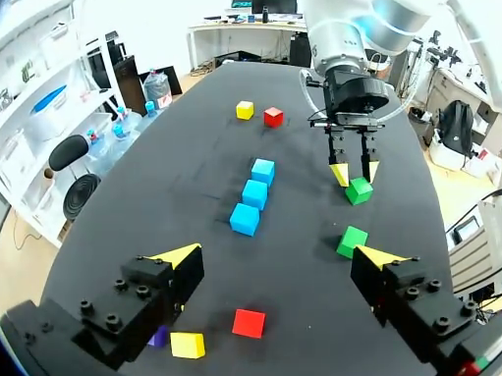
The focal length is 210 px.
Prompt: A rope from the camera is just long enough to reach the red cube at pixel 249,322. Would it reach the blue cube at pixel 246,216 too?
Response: no

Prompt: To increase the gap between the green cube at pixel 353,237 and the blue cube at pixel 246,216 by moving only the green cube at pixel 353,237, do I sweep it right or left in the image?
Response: right

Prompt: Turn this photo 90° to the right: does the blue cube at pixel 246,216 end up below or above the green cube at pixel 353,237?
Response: above

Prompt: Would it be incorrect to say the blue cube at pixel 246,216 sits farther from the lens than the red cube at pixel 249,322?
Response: no

